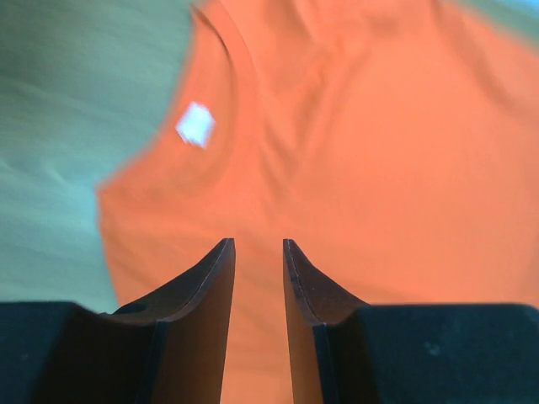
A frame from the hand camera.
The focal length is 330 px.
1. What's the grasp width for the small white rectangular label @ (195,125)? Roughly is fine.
3 cm
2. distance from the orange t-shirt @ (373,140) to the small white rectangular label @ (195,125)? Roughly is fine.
17 cm
